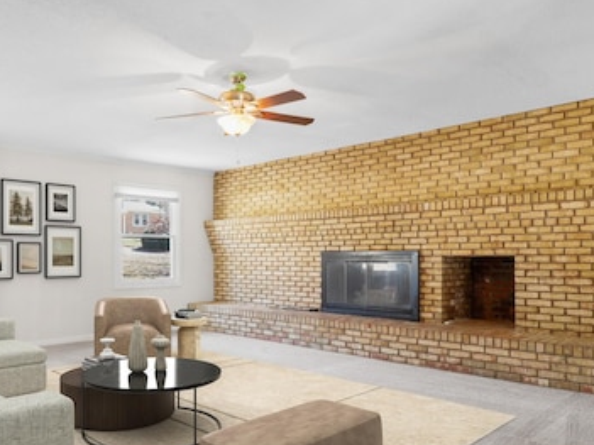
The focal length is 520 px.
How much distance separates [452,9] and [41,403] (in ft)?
9.67

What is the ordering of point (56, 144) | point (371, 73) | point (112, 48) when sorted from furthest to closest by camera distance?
point (56, 144) > point (371, 73) > point (112, 48)

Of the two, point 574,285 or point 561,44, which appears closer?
point 561,44

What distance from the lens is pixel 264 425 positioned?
2.44m

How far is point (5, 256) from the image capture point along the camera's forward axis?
19.1ft

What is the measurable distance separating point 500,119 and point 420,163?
0.92 m

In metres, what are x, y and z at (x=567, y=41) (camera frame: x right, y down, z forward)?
(1.73, -1.16, 3.76)

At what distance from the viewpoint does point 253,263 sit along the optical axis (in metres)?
7.94

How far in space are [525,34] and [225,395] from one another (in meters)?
3.30

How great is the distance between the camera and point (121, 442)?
299 cm

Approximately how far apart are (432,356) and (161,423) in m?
3.04

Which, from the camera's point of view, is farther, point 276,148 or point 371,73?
point 276,148

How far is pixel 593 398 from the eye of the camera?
443 centimetres

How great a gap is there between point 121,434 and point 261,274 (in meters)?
4.75

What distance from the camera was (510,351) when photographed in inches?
195

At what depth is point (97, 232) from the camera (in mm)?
6848

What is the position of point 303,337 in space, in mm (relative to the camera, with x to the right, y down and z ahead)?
(59, 1444, 6465)

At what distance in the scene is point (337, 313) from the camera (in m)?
6.77

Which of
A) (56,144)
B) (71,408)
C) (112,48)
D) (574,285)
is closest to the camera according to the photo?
(71,408)

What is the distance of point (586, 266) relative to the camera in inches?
200

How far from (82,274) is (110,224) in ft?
2.72

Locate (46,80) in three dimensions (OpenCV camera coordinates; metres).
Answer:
(-1.99, -1.13, 3.96)

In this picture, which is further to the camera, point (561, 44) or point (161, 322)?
point (161, 322)
